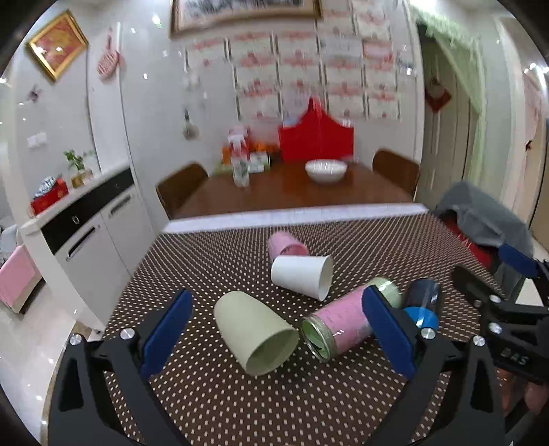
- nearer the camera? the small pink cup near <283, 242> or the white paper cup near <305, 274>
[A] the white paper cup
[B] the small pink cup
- A
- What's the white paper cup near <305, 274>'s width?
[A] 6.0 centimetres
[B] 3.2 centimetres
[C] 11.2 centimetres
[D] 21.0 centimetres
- A
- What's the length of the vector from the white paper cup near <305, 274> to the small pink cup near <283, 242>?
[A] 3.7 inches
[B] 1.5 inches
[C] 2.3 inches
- A
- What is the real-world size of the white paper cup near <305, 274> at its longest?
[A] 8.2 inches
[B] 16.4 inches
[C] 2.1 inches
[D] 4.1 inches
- D
